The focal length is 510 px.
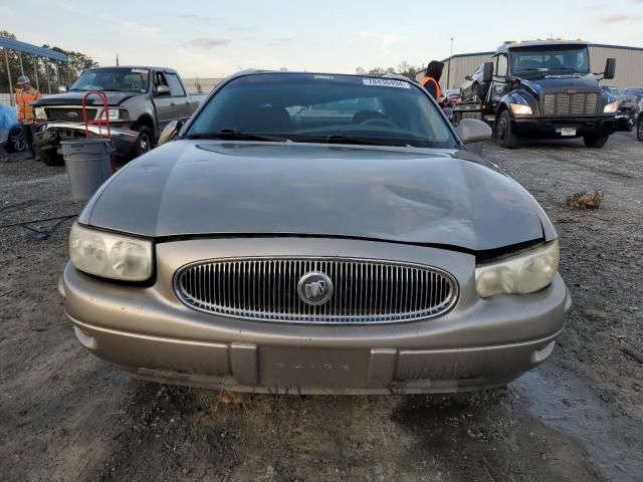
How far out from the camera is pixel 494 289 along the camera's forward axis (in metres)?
1.85

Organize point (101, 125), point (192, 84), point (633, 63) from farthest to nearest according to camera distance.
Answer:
point (633, 63) → point (192, 84) → point (101, 125)

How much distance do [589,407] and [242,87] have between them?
2743mm

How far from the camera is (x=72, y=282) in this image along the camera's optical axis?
6.38ft

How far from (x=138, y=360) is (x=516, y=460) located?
4.86 feet

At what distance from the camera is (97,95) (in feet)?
28.6

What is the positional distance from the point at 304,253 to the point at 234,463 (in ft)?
2.84

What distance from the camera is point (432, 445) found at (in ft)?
6.75

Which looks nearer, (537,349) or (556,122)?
(537,349)

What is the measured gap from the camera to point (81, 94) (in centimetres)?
872

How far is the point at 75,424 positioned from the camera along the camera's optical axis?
2.16 m

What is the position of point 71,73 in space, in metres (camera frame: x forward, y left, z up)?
(54.06, 26.29, 17.61)

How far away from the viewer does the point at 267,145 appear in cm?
278

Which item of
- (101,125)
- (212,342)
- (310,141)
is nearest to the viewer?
(212,342)

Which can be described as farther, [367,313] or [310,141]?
[310,141]

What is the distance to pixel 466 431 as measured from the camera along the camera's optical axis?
7.06 ft

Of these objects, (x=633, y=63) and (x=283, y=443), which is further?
(x=633, y=63)

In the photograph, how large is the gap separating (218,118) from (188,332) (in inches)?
71.6

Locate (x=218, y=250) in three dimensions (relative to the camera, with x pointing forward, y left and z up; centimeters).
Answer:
(177, 36, -3)

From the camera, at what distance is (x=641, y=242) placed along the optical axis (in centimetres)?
483

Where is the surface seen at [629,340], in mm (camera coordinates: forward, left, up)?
(2986, -1791, -581)

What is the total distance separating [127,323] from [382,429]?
3.67 ft

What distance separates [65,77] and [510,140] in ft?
103
